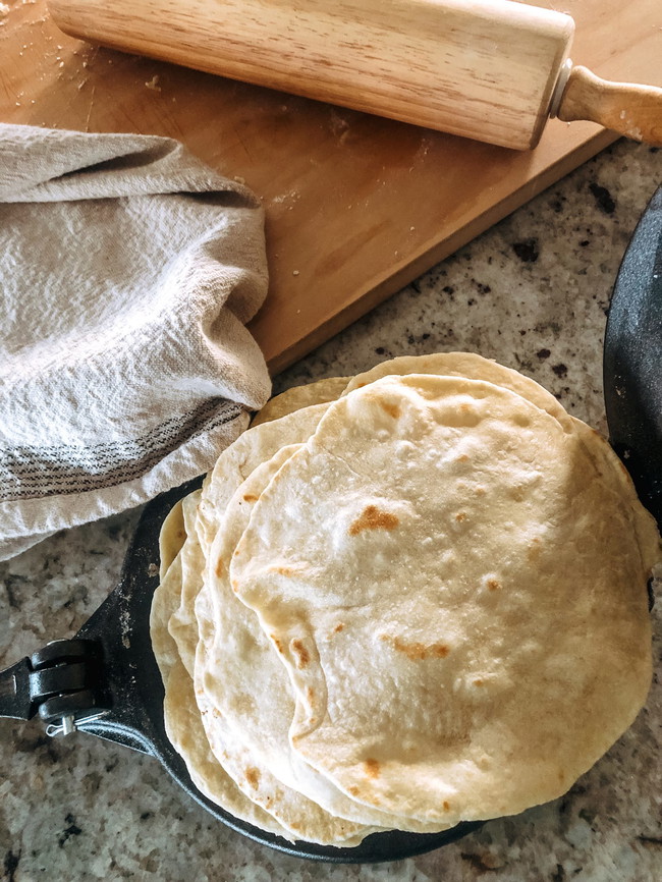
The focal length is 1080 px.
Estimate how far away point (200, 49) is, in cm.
56.6
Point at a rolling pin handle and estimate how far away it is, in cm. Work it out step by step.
Pixel: (613, 105)
Endpoints: (563, 90), (661, 121)
Size in pixels = sqrt((661 - 563)^2 + (121 - 90)^2) = 103 px
Real size ≈ 4.9 cm
Depth = focal length * real size / size in pixels = 1080 * 4.9 / 103 = 51.4 cm
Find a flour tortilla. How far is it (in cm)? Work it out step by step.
Pixel: (450, 598)
Endpoints: (386, 378), (514, 812)
Size in pixels = sqrt((514 - 386)^2 + (812 - 378)^2) = 452 px
Real size ≈ 18.3 cm
Depth = focal length * real size / size in pixels = 1080 * 18.3 / 452 = 43.7 cm
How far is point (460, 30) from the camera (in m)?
0.520
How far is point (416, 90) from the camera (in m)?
0.543
